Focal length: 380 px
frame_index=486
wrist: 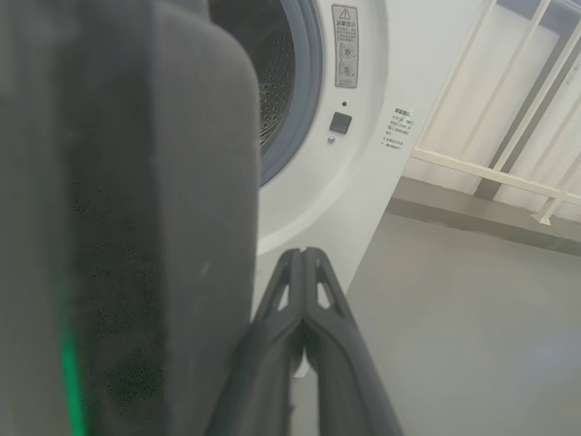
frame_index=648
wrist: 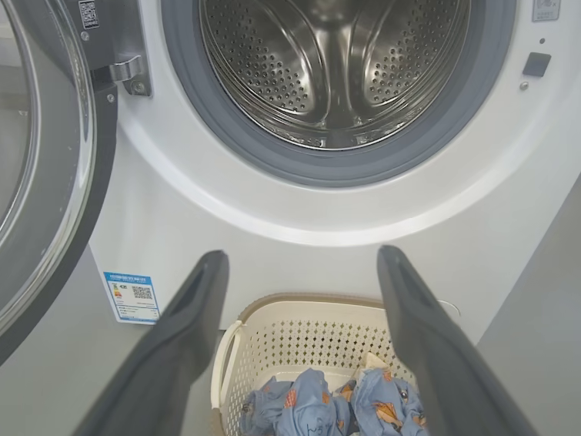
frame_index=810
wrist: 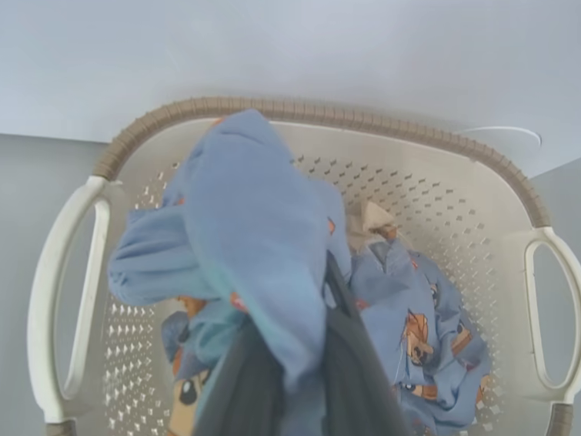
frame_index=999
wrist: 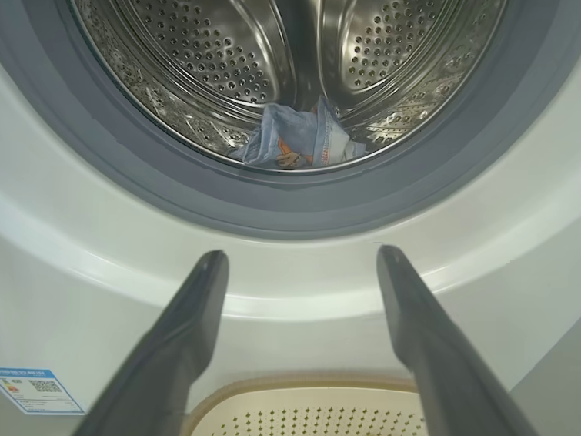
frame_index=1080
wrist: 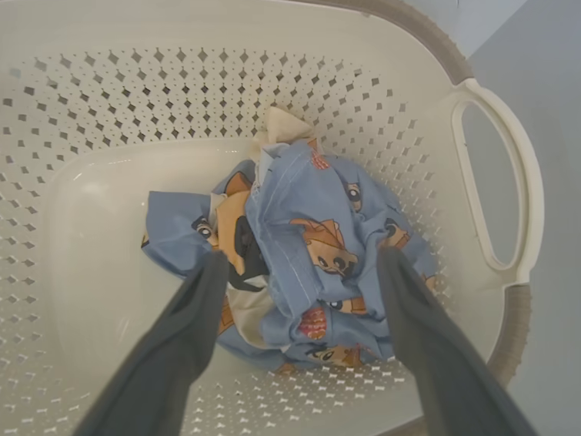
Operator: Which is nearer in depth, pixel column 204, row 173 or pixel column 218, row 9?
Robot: Pixel column 218, row 9.
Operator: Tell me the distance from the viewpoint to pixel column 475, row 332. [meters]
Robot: 0.19 m.
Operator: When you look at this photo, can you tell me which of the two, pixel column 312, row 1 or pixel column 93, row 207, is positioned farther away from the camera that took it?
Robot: Pixel column 93, row 207.
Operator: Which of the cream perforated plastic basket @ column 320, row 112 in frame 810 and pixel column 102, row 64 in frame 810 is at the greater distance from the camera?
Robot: The cream perforated plastic basket @ column 320, row 112 in frame 810.
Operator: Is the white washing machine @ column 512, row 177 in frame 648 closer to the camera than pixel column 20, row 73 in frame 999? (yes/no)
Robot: No.
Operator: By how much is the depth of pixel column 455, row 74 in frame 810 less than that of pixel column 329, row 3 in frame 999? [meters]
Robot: 0.24 m.
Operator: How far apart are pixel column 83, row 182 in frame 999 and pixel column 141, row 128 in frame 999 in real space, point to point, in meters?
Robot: 0.05 m.
